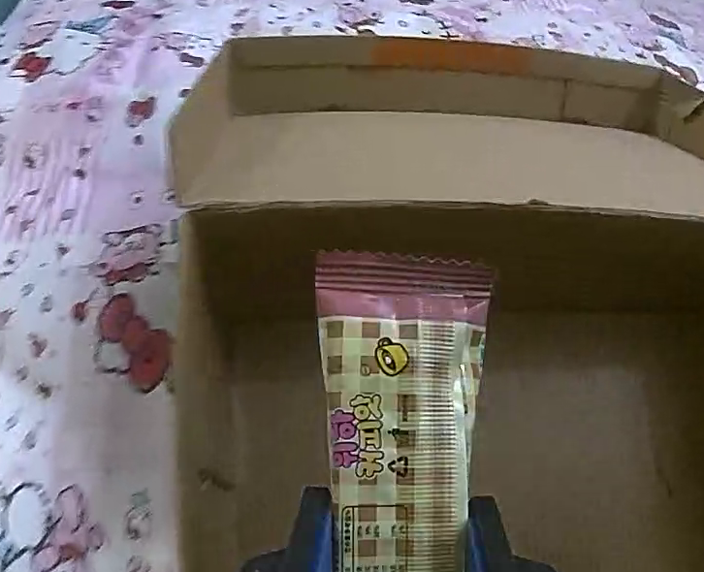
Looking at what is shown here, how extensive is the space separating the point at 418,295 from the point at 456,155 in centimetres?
14.7

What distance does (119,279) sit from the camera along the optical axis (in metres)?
0.335

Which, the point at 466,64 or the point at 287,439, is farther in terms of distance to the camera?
the point at 466,64

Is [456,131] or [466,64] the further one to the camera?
[466,64]

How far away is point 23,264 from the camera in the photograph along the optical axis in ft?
1.120

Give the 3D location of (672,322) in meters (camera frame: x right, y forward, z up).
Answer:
(0.183, 0.308, -0.017)

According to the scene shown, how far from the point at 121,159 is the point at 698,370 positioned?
40.7 centimetres

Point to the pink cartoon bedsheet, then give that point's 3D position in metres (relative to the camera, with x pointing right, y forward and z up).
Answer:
(24, 360), at (-0.189, 0.306, -0.037)

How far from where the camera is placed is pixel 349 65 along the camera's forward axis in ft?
1.144

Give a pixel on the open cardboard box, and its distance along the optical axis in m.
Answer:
(636, 418), 0.285 m

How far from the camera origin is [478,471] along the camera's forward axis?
26.8 centimetres

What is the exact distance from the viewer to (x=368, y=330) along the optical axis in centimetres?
12.0

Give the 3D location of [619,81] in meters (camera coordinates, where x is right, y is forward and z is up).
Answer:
(0.177, 0.362, 0.144)

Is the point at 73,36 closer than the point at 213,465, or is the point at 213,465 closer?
the point at 213,465

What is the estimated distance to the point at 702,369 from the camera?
0.298 m

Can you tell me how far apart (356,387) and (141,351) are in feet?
0.750

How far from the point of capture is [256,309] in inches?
10.74

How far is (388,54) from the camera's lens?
34.8 centimetres

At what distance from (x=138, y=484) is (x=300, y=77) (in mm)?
248

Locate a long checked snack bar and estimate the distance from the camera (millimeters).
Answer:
[400, 438], 114 millimeters
